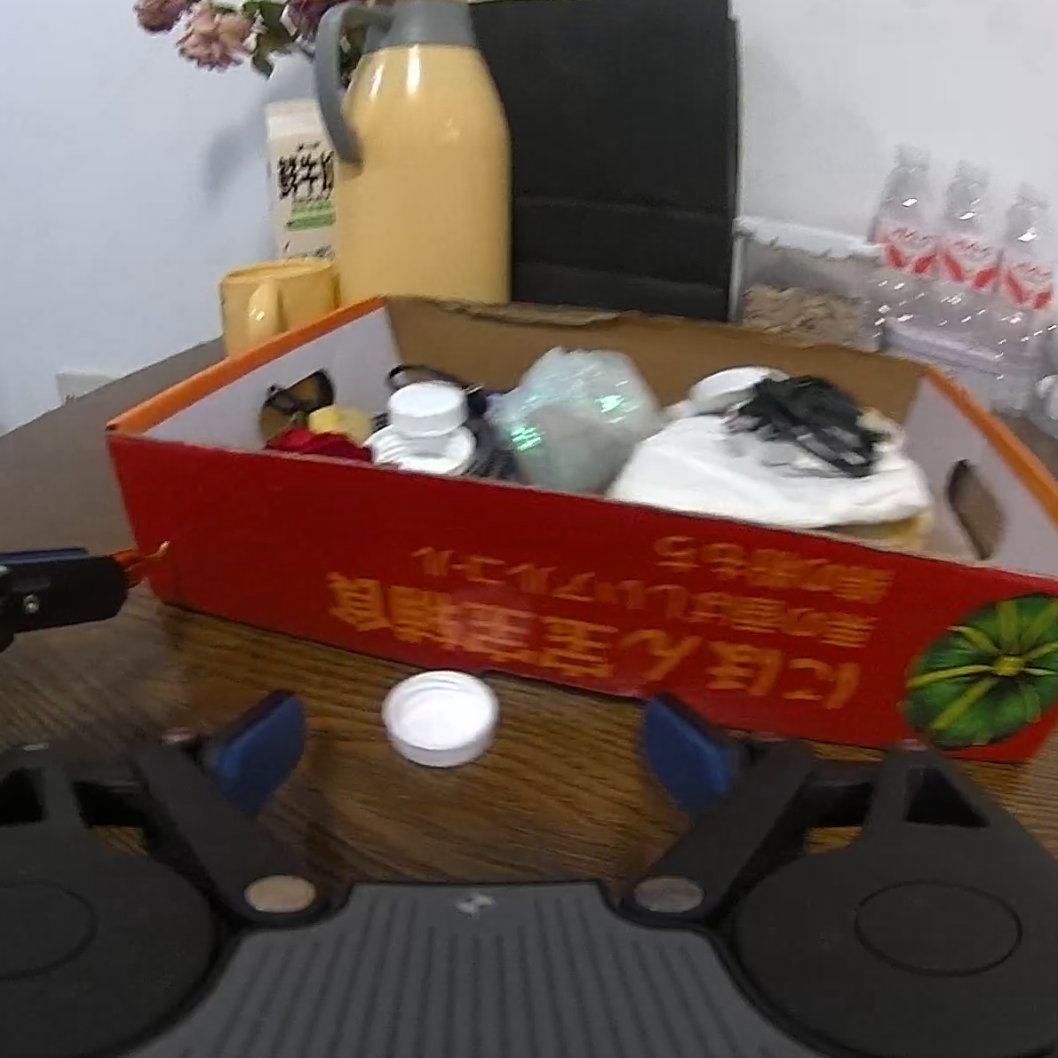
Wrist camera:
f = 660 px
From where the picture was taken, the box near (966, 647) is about 0.138 m away.
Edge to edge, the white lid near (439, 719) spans 0.031 m.
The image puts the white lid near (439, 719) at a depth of 0.175 m.
